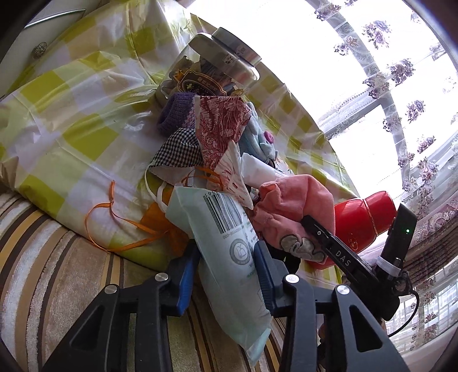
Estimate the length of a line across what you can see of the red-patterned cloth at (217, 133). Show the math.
Real size ≈ 4.5 cm
Edge pixels: (195, 133), (242, 133)
Apparent size = 242 − 195 = 47 px
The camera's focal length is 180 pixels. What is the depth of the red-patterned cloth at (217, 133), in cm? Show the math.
Distance from the camera = focal length × real size / apparent size = 180 × 4.5 / 47 = 17.2 cm
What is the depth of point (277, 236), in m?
0.20
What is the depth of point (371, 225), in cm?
26.0
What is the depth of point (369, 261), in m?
0.90
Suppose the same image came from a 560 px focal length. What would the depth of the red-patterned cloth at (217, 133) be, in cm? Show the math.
Distance from the camera = focal length × real size / apparent size = 560 × 4.5 / 47 = 53.6 cm
